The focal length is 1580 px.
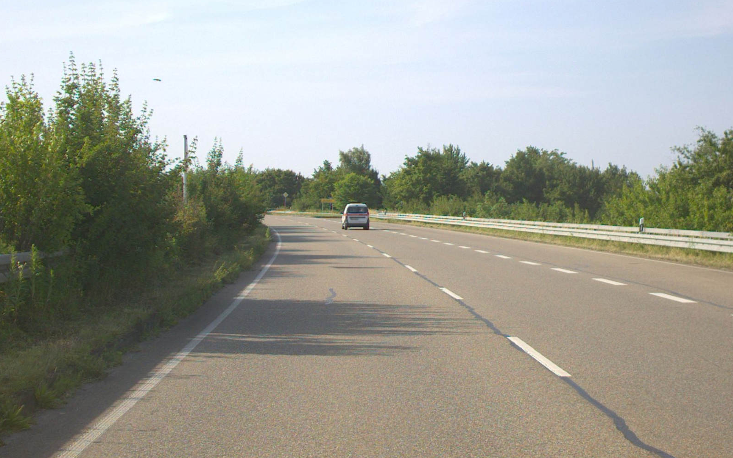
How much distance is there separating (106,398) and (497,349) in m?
5.47

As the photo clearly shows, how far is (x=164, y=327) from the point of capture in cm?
1908

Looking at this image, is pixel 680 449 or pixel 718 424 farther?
pixel 718 424

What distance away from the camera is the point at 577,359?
51.5ft

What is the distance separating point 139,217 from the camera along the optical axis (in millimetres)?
20250

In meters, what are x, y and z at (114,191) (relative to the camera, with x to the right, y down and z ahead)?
(-3.34, -0.50, 20.98)

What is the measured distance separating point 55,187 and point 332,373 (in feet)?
14.8

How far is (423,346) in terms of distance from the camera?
17.1 m

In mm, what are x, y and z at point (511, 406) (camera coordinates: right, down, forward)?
(1106, 1349, 12036)

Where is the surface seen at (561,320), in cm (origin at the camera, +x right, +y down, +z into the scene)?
(260, 121, 2106)

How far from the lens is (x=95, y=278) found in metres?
19.8

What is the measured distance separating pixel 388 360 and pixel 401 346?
5.48 feet

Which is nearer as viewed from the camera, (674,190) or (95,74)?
(95,74)

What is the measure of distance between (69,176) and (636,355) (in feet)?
21.2

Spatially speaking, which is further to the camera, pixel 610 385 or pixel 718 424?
pixel 610 385

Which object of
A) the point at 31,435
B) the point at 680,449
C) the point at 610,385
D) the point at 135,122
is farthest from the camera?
the point at 135,122

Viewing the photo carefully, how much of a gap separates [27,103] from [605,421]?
954 cm

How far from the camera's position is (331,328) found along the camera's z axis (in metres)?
19.6

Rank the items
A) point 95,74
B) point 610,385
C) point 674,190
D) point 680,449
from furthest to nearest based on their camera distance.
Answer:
point 674,190, point 95,74, point 610,385, point 680,449

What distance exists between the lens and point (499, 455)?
9.70 m

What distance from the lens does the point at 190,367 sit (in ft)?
49.0

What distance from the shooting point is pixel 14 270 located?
1626cm

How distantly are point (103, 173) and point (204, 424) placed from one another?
32.1 feet
